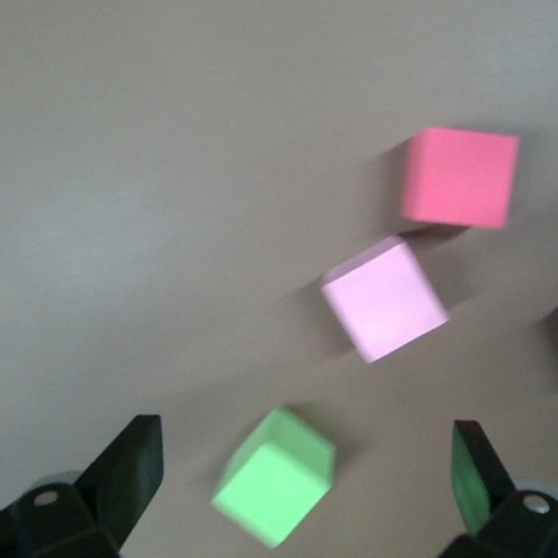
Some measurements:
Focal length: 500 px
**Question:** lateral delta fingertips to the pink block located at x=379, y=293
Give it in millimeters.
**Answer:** Right by 37 millimeters.

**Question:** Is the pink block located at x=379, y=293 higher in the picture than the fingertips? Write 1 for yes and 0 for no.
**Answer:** 1.

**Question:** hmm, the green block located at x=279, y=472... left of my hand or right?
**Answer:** Left.

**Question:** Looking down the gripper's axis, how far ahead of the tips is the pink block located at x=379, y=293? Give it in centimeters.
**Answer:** Approx. 16.7 centimeters.

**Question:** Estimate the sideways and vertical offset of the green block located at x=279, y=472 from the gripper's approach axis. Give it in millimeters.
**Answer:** Left by 32 millimeters, then down by 106 millimeters.

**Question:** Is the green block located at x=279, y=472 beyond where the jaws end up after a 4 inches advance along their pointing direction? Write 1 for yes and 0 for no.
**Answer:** 1

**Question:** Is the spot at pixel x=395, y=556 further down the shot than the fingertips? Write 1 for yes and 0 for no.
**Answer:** 1.

